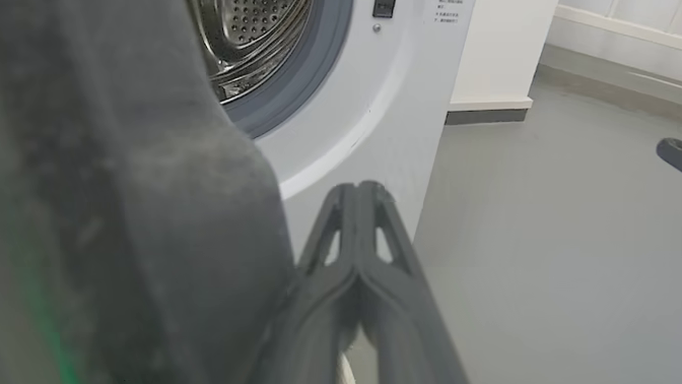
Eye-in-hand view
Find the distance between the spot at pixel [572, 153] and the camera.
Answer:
It's 1286 millimeters away.
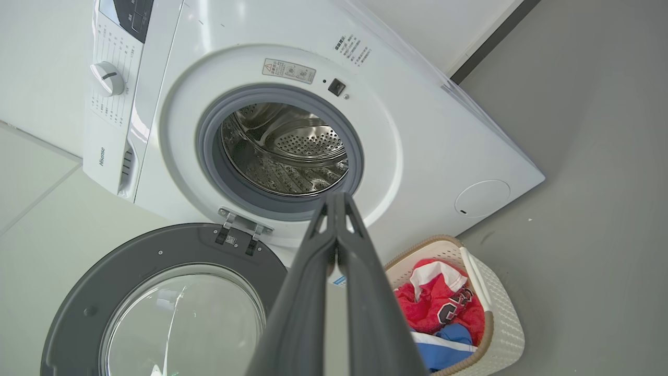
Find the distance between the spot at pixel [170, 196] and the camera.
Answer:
It's 588 millimeters away.
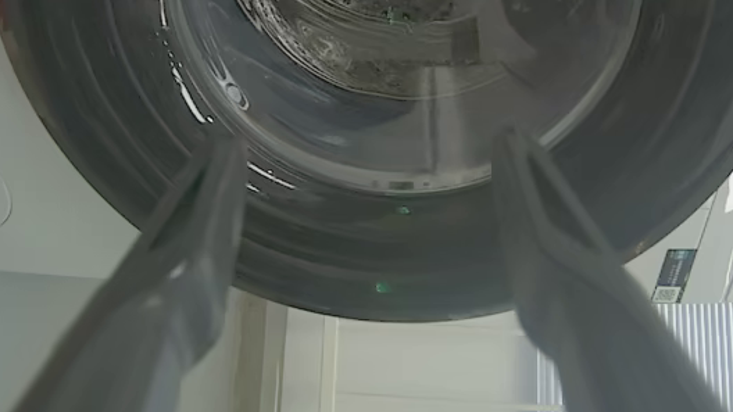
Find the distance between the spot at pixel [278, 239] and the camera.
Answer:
It's 514 millimeters away.
